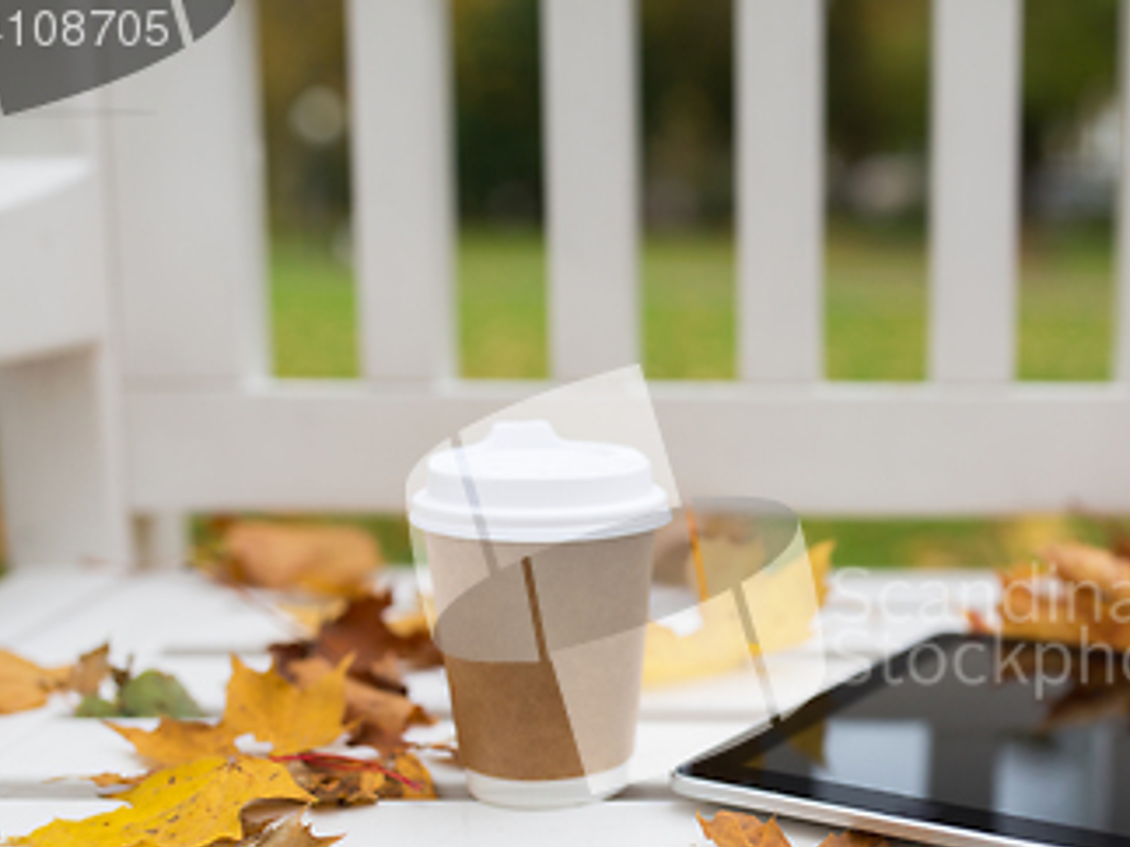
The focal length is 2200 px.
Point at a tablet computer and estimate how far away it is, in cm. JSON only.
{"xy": [1030, 754], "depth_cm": 75.2}
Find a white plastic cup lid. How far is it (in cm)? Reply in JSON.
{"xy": [537, 488], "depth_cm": 66.9}
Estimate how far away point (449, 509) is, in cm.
67.4
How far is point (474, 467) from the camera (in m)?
0.675
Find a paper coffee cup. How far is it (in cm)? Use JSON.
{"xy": [540, 607], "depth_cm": 68.2}
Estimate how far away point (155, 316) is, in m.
1.137
